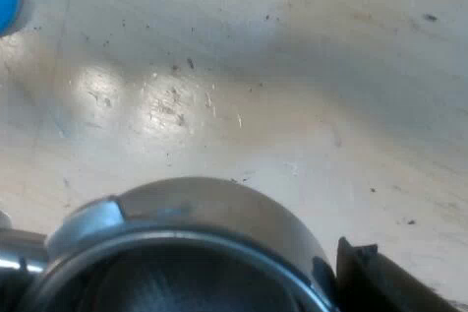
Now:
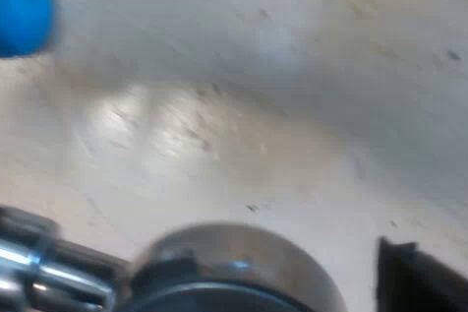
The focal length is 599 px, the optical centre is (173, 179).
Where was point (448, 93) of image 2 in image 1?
[423, 57]
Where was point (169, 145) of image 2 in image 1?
[144, 122]
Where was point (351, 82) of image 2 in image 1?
[325, 49]
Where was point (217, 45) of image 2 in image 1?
[189, 18]
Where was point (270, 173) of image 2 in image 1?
[249, 146]
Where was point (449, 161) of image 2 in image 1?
[426, 125]
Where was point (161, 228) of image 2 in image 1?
hidden
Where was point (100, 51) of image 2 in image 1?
[70, 29]
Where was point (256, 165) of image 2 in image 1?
[234, 139]
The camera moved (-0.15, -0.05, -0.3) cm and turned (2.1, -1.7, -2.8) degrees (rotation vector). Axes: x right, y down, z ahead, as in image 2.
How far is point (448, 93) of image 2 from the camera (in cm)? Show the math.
In image 1: (423, 57)
Lens distortion: small
Without the rotation = (423, 57) rotated by (-2.1, 1.7, 2.8) degrees = (448, 91)
Disparity in y = 91 - 93 = -2 px, too small to triangulate
Estimated depth ≈ 24.4 cm
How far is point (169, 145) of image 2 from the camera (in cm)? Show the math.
In image 1: (144, 122)
Lens distortion: small
Without the rotation = (144, 122) rotated by (-2.1, 1.7, 2.8) degrees = (164, 143)
Disparity in x = 164 - 169 = -5 px, too small to triangulate
Estimated depth ≈ 28.1 cm
